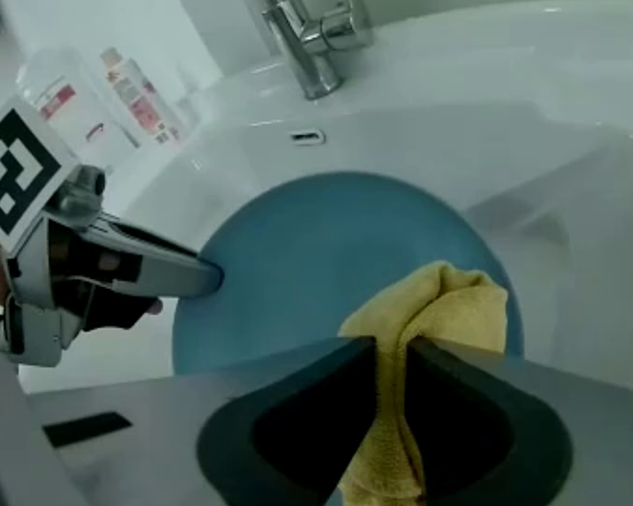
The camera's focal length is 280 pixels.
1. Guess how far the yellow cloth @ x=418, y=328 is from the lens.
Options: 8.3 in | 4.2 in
4.2 in
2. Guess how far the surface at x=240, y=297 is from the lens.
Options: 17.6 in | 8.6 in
8.6 in
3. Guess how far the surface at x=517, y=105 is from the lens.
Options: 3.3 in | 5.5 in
5.5 in
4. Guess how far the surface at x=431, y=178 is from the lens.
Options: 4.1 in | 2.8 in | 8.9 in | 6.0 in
8.9 in
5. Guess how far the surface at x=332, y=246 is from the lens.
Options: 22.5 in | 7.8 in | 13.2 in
7.8 in
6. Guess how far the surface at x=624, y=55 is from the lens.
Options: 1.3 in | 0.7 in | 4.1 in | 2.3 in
4.1 in
